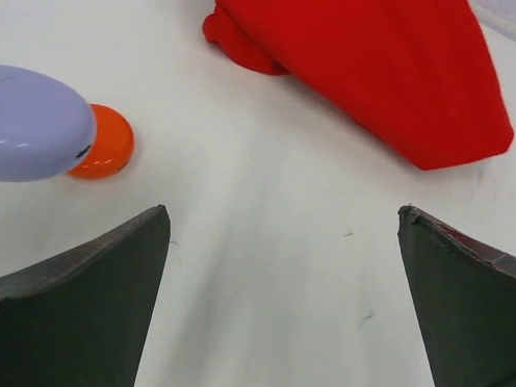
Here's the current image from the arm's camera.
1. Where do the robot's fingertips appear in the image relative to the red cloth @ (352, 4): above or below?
The robot's fingertips appear below the red cloth @ (352, 4) in the image.
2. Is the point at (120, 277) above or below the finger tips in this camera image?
In the camera image, the point at (120, 277) is below the finger tips.
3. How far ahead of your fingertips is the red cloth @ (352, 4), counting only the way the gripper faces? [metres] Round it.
0.21 m forward.
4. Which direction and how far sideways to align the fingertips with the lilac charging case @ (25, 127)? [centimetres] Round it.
7 cm left or so.
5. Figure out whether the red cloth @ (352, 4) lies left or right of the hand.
Right, I think.
